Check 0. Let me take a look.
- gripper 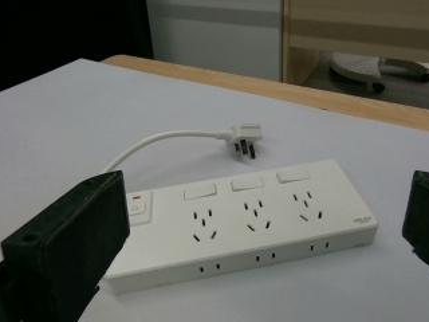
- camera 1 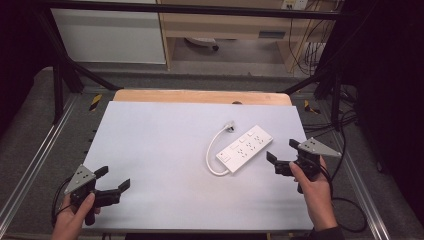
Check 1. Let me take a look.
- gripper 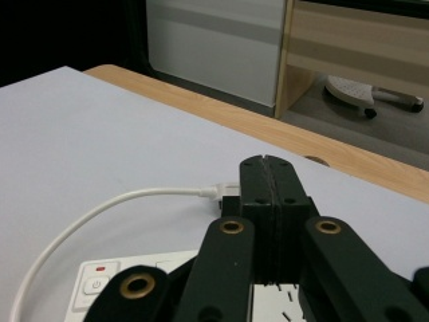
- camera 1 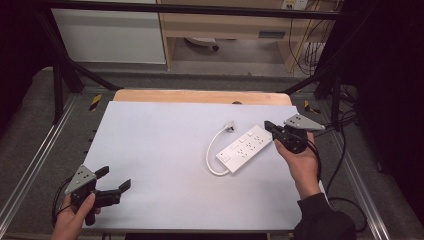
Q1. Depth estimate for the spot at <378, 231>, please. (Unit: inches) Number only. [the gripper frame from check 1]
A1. 11.4

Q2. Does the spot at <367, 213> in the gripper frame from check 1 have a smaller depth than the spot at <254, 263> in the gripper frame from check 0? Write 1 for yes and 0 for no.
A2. 0

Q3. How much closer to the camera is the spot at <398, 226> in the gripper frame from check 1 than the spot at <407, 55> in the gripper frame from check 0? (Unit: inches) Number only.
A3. 36.0

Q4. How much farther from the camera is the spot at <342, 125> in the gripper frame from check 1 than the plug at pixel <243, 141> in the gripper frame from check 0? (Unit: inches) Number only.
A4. 50.6

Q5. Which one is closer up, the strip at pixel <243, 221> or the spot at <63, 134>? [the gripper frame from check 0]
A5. strip at pixel <243, 221>

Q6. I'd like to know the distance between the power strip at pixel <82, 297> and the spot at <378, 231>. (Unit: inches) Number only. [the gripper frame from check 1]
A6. 10.9

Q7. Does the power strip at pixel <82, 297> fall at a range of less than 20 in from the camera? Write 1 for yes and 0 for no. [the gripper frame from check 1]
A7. 1

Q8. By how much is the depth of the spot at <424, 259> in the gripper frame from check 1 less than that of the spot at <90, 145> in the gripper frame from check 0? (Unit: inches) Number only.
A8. 5.3

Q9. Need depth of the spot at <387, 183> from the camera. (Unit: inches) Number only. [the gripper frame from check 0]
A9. 11.0

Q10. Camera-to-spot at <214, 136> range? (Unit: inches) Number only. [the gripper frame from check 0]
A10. 12.6

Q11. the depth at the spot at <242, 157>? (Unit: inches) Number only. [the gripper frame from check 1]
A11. 15.4

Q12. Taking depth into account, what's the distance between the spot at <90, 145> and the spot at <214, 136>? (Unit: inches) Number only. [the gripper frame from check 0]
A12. 7.2

